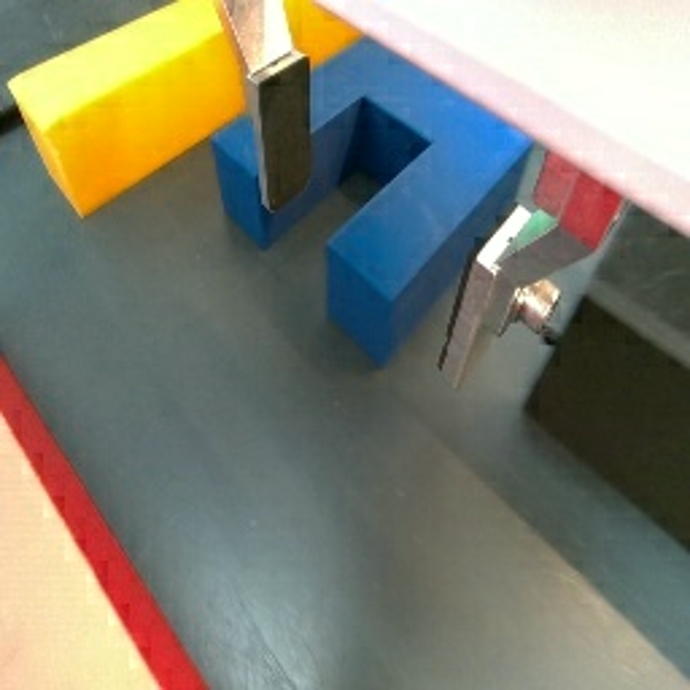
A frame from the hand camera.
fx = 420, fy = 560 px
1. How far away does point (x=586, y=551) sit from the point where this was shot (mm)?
133 mm or so.
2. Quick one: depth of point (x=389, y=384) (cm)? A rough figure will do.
I'd estimate 16 cm.
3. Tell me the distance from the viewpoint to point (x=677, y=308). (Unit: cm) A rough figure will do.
16 cm, roughly.
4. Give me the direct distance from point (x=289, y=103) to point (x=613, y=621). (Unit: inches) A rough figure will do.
Around 6 in.
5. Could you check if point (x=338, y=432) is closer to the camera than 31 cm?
Yes
